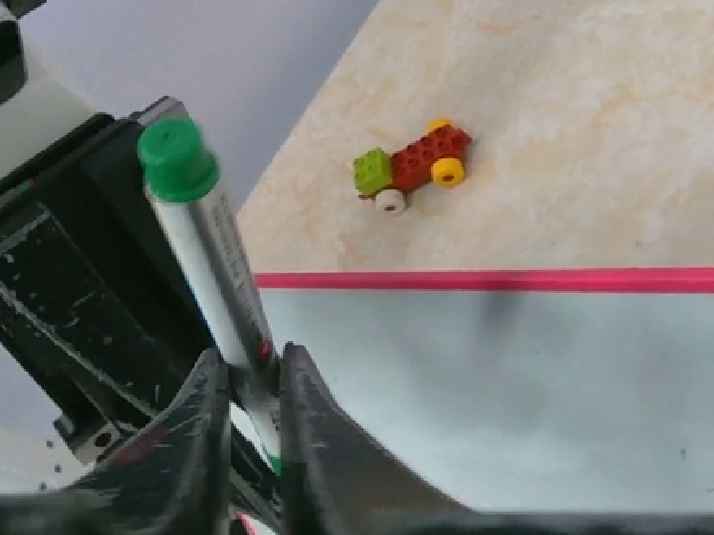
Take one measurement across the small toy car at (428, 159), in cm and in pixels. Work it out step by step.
True size ≈ 11.1 cm
Endpoints: (359, 194), (470, 139)
Size in pixels = √((470 - 359)² + (194 - 139)²) = 124 px
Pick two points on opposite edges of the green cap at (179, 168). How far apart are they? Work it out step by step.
True size ≈ 1.2 cm
Endpoints: (166, 119), (189, 202)
Size in pixels = √((189 - 166)² + (202 - 119)²) = 86 px
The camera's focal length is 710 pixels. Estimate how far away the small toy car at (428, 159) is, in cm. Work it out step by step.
Depth = focal length · true size / size in pixels = 710 · 11.1 / 124 = 63.6 cm
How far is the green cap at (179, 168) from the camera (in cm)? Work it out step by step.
Depth = focal length · true size / size in pixels = 710 · 1.2 / 86 = 9.9 cm
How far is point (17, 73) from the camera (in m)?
0.169
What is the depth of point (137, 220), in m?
0.181
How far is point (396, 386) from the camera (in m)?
0.305
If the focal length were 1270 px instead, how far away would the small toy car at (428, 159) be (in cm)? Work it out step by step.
Depth = focal length · true size / size in pixels = 1270 · 11.1 / 124 = 113.7 cm
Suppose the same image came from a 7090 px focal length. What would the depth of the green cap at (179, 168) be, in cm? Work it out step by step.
Depth = focal length · true size / size in pixels = 7090 · 1.2 / 86 = 98.9 cm
